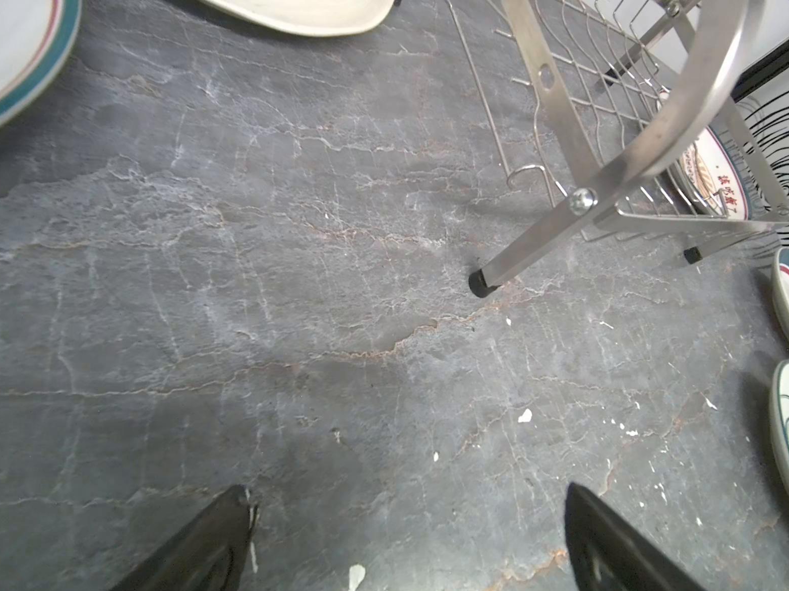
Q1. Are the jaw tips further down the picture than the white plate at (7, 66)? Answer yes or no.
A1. yes

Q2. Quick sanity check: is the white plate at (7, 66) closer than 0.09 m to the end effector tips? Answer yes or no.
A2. no

